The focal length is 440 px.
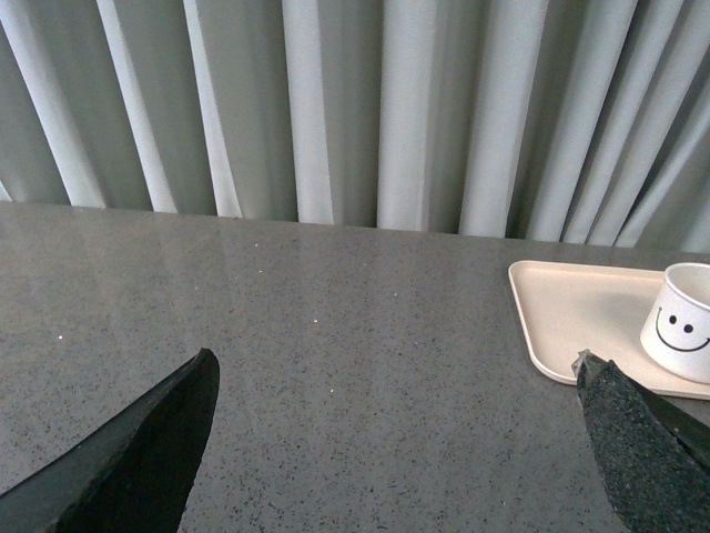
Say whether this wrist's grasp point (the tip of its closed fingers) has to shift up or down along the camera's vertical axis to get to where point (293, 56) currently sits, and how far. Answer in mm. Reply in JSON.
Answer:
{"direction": "up", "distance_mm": 301}

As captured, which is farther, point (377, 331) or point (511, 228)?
point (511, 228)

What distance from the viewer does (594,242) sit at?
0.665 meters

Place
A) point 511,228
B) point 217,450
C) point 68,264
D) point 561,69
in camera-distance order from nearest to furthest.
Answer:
point 217,450 < point 561,69 < point 68,264 < point 511,228

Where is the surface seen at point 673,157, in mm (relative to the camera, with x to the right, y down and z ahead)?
(420, -153, 576)

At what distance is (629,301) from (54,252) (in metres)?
0.774

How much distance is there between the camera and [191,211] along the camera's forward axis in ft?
2.480

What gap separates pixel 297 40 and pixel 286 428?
0.460 meters

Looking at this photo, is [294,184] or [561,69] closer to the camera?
[561,69]

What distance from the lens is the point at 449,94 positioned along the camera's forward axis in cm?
59.5

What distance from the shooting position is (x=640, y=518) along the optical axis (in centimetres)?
7.9

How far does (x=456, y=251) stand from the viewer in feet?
2.118

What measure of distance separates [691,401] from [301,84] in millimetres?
560

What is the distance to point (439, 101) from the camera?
59.3cm

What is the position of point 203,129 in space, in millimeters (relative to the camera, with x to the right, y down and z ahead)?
(-228, -218, 669)

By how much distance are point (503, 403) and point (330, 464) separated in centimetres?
16.3

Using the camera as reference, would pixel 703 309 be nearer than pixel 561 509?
No

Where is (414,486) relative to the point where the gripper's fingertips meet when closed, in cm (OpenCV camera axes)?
(3.5, 13.5, 22.2)

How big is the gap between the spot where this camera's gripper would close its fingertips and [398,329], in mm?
386

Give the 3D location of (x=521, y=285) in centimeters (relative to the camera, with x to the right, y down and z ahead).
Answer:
(21.4, 1.6, 56.4)

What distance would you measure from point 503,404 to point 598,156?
1.264ft

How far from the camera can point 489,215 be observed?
66.6 cm

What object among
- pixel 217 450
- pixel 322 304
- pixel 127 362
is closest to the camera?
pixel 217 450

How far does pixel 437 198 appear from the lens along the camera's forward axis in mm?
679

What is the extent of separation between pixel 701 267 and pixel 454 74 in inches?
14.31

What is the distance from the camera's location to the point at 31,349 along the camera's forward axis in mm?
451

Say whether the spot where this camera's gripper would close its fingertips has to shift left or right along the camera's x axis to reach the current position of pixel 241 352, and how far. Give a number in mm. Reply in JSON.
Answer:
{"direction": "left", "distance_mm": 123}
